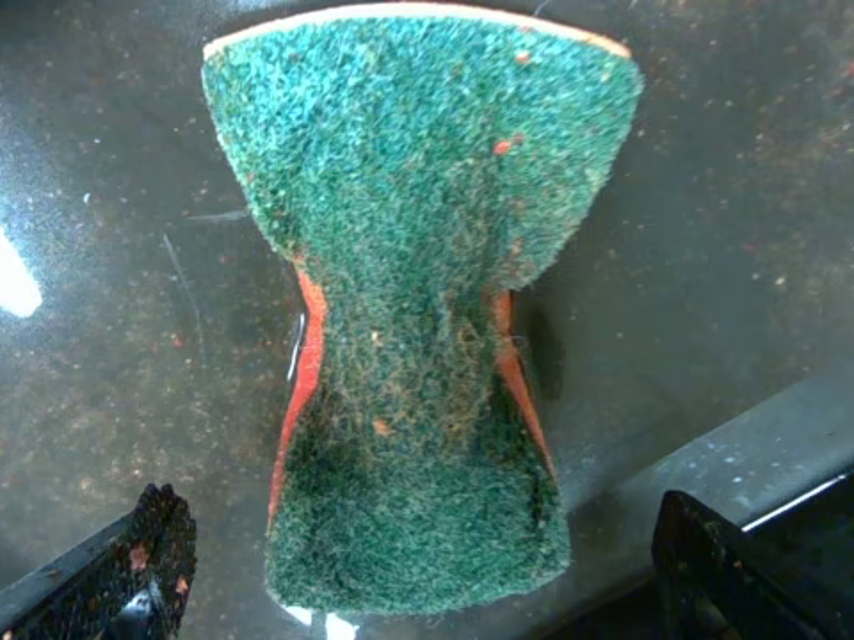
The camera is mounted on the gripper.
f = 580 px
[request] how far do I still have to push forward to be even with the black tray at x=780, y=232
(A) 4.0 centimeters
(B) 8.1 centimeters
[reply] (A) 4.0 centimeters
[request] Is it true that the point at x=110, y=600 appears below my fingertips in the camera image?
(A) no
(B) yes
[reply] (B) yes
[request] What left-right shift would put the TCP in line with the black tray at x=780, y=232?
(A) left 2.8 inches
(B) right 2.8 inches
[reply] (B) right 2.8 inches
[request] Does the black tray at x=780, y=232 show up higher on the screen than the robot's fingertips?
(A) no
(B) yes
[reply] (B) yes
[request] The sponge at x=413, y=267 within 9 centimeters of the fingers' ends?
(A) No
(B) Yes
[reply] (B) Yes
